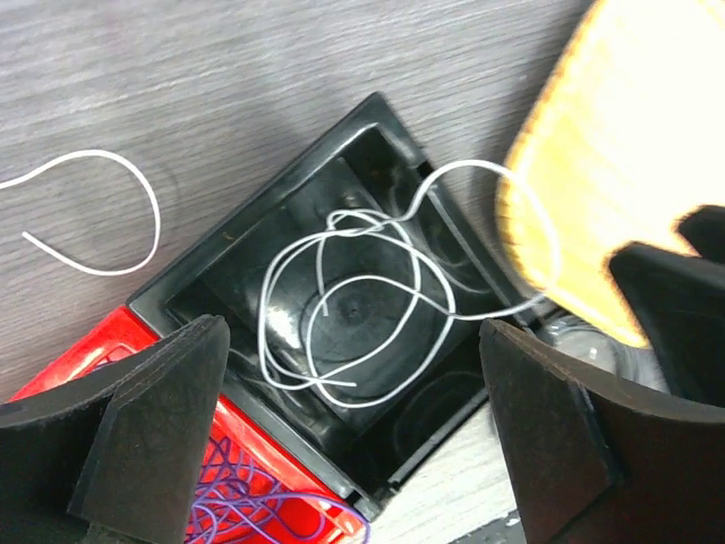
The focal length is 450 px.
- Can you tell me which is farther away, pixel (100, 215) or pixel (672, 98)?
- pixel (672, 98)
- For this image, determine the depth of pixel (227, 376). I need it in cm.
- about 16.7 centimetres
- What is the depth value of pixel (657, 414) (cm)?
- about 7.0 centimetres
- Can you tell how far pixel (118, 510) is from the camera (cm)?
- about 8.3 centimetres
